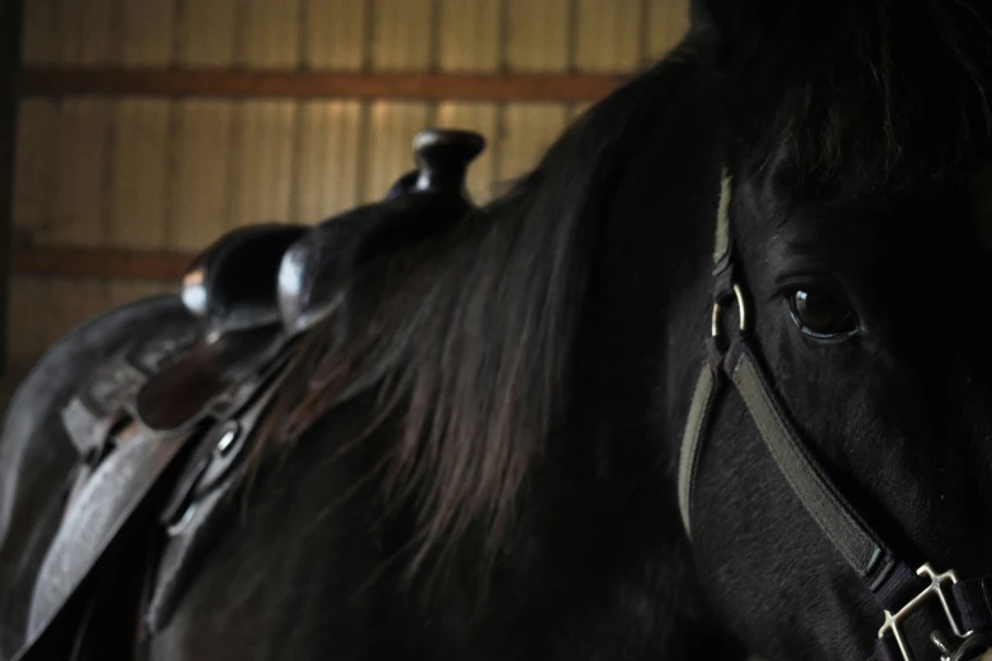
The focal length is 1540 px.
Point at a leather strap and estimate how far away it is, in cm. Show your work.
Pixel: (807, 471)
Edge pixels: (729, 355), (876, 585)
Size in the image = √((876 - 729)² + (585 - 355)²) = 273 px
Physical size ≈ 21.0 cm
Depth = focal length · physical size / size in the image = 1540 · 21.0 / 273 = 118.5 cm
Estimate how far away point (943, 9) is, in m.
1.176
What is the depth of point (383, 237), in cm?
156.7
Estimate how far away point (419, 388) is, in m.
1.410
